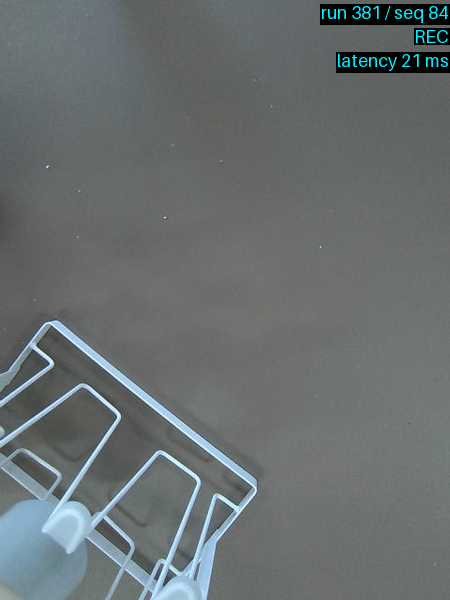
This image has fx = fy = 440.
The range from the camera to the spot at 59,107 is 36.8cm.
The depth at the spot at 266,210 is 35.8cm.
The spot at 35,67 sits 36.8cm from the camera.
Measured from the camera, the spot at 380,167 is 35.0cm away.
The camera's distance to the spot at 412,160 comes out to 34.7cm.
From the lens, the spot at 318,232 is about 35.5cm away.
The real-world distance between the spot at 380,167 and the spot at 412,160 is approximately 2.5cm.
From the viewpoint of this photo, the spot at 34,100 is 37.0cm away.
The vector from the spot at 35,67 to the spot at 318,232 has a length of 27.6cm.
